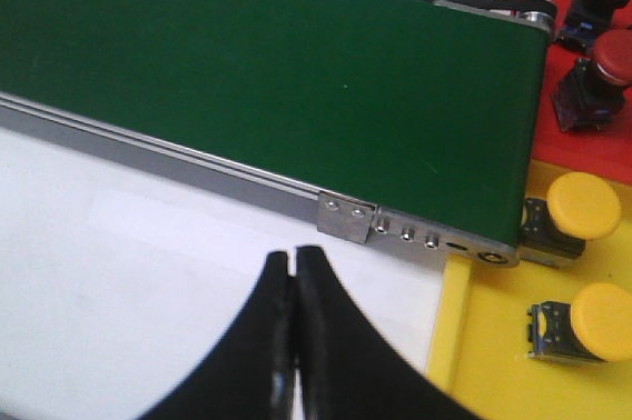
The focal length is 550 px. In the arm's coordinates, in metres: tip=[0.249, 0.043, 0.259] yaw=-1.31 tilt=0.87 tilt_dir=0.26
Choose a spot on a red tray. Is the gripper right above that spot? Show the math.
Red tray: at (594, 140)
Spot straight below the gripper: (304, 395)
Gap right in the image ≈ 0.212 m
Gap up in the image ≈ 0.163 m
Image right, in the arm's axes = (cos(yaw), sin(yaw)) = (cos(-1.31), sin(-1.31)) = (0.258, -0.966)
Image up, in the arm's axes = (-sin(yaw), cos(yaw)) = (0.966, 0.258)
Move = gap right × image right + gap up × image up = 0.212 × (0.258, -0.966) + 0.163 × (0.966, 0.258) = (0.212, -0.163) m
Goal = tip + move = (0.249, 0.043) + (0.212, -0.163) = (0.461, -0.120) m
Distance to move = √(0.212² + (-0.163)²) = 0.267 m
Lined up (within 0.02 m)? 0.267 ≥ 0.02, so no
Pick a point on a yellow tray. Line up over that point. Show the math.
Yellow tray: at (494, 356)
Spot straight below the gripper: (304, 395)
Gap right in the image ≈ 0.116 m
Gap up in the image ≈ 0.021 m
Image right, in the arm's axes = (cos(yaw), sin(yaw)) = (cos(-1.31), sin(-1.31)) = (0.258, -0.966)
Image up, in the arm's axes = (-sin(yaw), cos(yaw)) = (0.966, 0.258)
Move = gap right × image right + gap up × image up = 0.116 × (0.258, -0.966) + 0.021 × (0.966, 0.258) = (0.050, -0.107) m
Goal = tip + move = (0.249, 0.043) + (0.050, -0.107) = (0.299, -0.064) m
Distance to move = √(0.050² + (-0.107)²) = 0.118 m
Lined up to begin with (within 0.02 m)? 0.118 ≥ 0.02, so no
